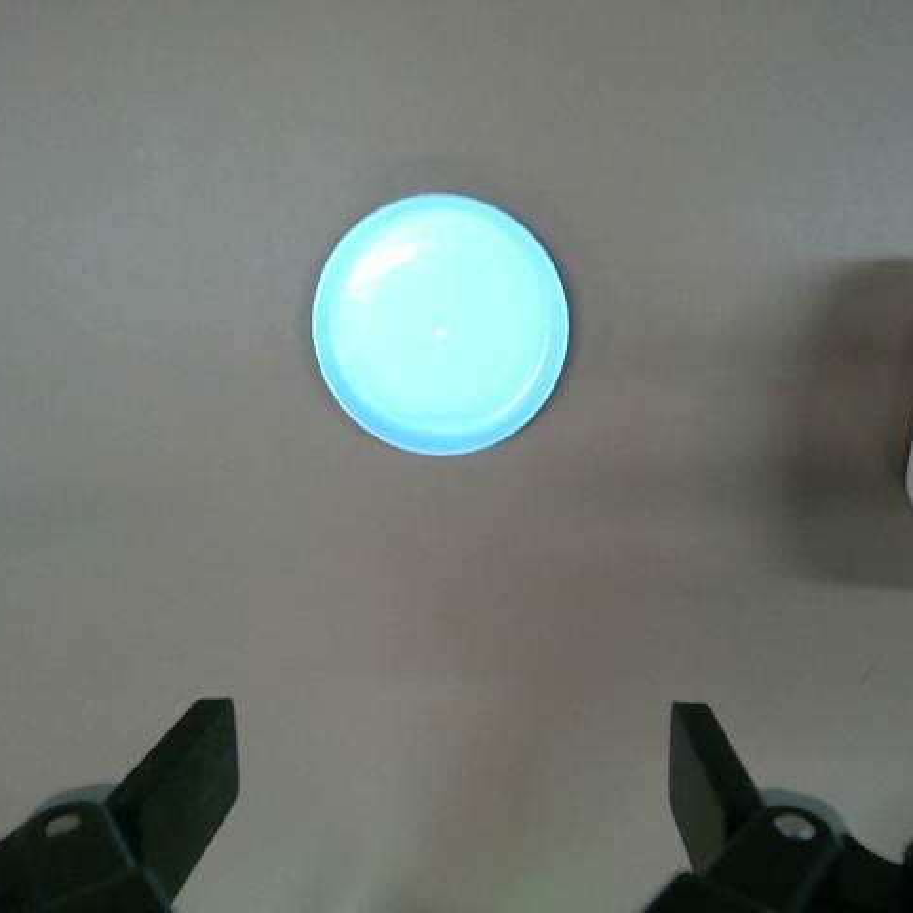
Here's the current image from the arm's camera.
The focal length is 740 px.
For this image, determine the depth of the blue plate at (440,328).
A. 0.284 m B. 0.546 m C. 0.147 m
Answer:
B. 0.546 m
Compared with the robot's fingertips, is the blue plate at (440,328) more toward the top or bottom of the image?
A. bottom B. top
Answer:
B. top
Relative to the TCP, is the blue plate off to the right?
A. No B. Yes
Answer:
A. No
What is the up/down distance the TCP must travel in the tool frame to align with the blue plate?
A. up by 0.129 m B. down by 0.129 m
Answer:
A. up by 0.129 m
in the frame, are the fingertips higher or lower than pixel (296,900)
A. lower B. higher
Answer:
B. higher
